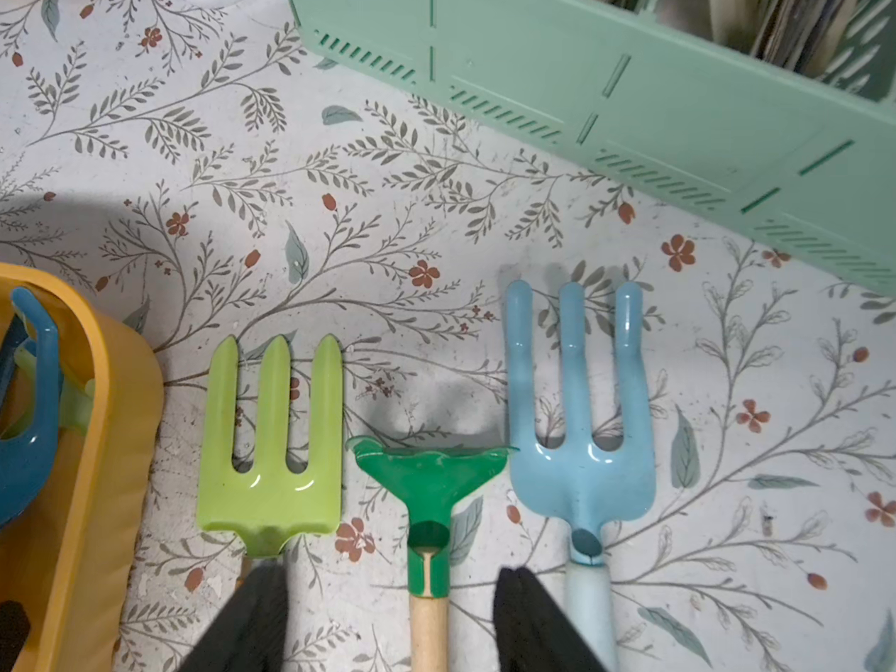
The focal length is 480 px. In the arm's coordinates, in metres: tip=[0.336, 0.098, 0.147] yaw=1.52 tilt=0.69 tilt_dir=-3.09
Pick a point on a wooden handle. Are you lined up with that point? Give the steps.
Wooden handle: at (430, 670)
Where the gripper would land if lowered vertically: (421, 504)
Error right in the picture ≈ 0.004 m
Error up in the picture ≈ -0.062 m
Picture right, in the arm's axes = (cos(yaw), sin(yaw)) = (cos(1.52), sin(1.52)) = (0.051, 0.999)
Picture up, in the arm's axes = (-sin(yaw), cos(yaw)) = (-0.999, 0.051)
Move = error right × picture right + error up × picture up = 0.004 × (0.051, 0.999) + (-0.062) × (-0.999, 0.051) = (0.062, 0.001) m
Goal = tip + move = (0.336, 0.098) + (0.062, 0.001) = (0.398, 0.099) m
Distance to move = √(0.062² + 0.001²) = 0.062 m
Lined up (within 0.02 m)? 0.062 ≥ 0.02, so no
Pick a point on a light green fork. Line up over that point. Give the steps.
Light green fork: at (272, 449)
Where the gripper would land if lowered vertically: (421, 504)
Error right in the picture ≈ -0.074 m
Error up in the picture ≈ 0.022 m
Picture right, in the arm's axes = (cos(yaw), sin(yaw)) = (cos(1.52), sin(1.52)) = (0.051, 0.999)
Picture up, in the arm's axes = (-sin(yaw), cos(yaw)) = (-0.999, 0.051)
Move = error right × picture right + error up × picture up = -0.074 × (0.051, 0.999) + 0.022 × (-0.999, 0.051) = (-0.026, -0.073) m
Goal = tip + move = (0.336, 0.098) + (-0.026, -0.073) = (0.310, 0.025) m
Distance to move = √((-0.026)² + (-0.073)²) = 0.077 m
Lined up before the move (within 0.02 m)? 0.077 ≥ 0.02, so no
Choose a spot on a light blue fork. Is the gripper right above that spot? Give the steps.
Light blue fork: at (578, 433)
Where the gripper would land if lowered vertically: (421, 504)
Error right in the picture ≈ 0.075 m
Error up in the picture ≈ 0.031 m
Picture right, in the arm's axes = (cos(yaw), sin(yaw)) = (cos(1.52), sin(1.52)) = (0.051, 0.999)
Picture up, in the arm's axes = (-sin(yaw), cos(yaw)) = (-0.999, 0.051)
Move = error right × picture right + error up × picture up = 0.075 × (0.051, 0.999) + 0.031 × (-0.999, 0.051) = (-0.027, 0.077) m
Goal = tip + move = (0.336, 0.098) + (-0.027, 0.077) = (0.309, 0.175) m
Distance to move = √((-0.027)² + 0.077²) = 0.082 m
Lined up (within 0.02 m)? 0.082 ≥ 0.02, so no
